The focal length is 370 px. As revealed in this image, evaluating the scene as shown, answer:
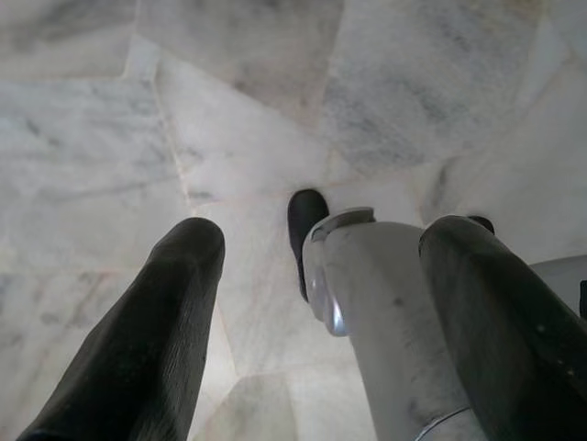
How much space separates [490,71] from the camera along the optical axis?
0.602m

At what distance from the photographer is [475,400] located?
78 mm

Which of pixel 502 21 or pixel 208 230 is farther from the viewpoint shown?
pixel 502 21

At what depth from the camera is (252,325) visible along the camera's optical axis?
25.40 inches

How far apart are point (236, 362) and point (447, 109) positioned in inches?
22.11

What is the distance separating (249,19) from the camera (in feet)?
1.894

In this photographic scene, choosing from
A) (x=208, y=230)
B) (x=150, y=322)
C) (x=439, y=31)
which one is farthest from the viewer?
(x=439, y=31)

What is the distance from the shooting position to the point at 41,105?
593 millimetres

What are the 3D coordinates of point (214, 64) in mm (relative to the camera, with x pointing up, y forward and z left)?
(256, 589, 132)

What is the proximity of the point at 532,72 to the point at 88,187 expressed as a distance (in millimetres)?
760

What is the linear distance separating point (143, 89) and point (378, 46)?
385 millimetres

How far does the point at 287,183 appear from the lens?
615 millimetres

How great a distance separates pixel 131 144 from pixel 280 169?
0.813 ft

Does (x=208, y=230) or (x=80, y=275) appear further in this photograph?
(x=80, y=275)

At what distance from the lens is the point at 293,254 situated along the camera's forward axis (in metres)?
0.628

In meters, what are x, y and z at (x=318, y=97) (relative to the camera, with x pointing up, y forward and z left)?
(0.205, 0.599, -0.036)

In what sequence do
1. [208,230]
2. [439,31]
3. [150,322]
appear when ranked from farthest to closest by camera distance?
[439,31]
[208,230]
[150,322]

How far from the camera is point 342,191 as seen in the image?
0.620m

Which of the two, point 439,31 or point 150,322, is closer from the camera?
point 150,322

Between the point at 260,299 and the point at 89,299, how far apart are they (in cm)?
29.9

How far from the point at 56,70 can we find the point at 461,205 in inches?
27.66

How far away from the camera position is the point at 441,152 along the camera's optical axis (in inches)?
24.31

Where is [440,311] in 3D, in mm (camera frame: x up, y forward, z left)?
(-22, 95, -37)
